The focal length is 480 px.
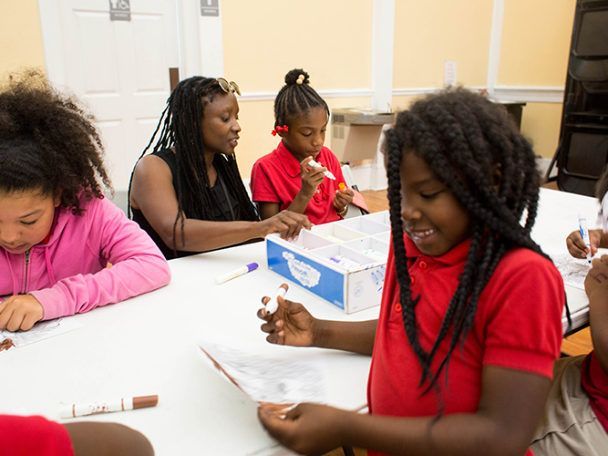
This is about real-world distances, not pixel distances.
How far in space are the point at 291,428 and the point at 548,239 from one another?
1255 mm

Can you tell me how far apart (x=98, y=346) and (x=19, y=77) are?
0.82m

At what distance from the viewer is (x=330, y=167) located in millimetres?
2085

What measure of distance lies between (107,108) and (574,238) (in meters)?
3.22

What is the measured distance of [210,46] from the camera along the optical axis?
12.3 feet

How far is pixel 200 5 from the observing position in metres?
3.65

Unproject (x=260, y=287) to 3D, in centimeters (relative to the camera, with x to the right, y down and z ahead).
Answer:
(-11, 15, 124)

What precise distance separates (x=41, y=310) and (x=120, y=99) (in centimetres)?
289

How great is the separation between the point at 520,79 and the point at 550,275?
18.5 ft

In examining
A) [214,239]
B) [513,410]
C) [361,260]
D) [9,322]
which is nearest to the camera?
[513,410]

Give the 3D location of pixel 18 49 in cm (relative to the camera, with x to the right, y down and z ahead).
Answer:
(-185, -116, 311)

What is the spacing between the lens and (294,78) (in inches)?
79.1

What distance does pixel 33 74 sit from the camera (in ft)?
4.27

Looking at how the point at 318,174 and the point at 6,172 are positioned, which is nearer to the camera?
the point at 6,172

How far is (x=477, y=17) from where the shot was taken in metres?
5.48

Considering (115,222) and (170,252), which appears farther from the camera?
(170,252)

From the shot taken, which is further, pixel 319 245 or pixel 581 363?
pixel 319 245

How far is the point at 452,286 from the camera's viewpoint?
2.37ft

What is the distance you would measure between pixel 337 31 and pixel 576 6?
212cm

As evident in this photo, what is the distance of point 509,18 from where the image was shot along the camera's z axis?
550cm

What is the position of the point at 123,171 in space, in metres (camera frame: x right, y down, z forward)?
(-1.39, -0.43, 3.68)

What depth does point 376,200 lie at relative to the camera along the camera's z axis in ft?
15.4

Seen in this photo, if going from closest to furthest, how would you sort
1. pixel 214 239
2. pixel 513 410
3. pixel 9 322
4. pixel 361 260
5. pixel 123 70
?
pixel 513 410, pixel 9 322, pixel 361 260, pixel 214 239, pixel 123 70
